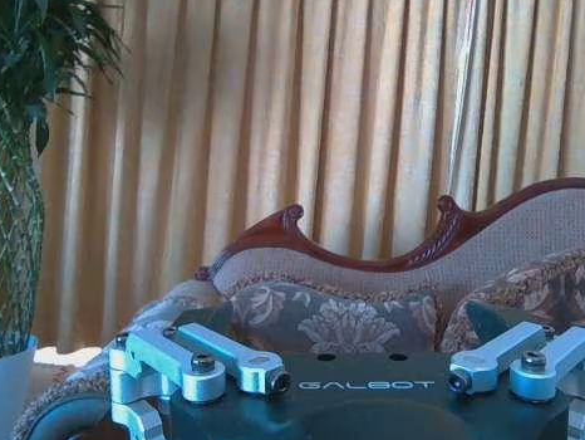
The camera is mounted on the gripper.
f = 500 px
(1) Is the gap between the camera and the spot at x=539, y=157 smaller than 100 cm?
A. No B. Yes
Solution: A.
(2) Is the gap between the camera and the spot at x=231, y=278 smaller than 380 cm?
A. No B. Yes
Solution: B.
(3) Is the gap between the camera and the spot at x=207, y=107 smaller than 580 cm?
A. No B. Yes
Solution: B.
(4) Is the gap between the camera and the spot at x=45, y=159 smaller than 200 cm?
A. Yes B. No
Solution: B.
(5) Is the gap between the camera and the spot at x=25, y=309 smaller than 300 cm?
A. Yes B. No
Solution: A.
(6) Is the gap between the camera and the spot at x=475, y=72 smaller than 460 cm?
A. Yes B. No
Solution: A.
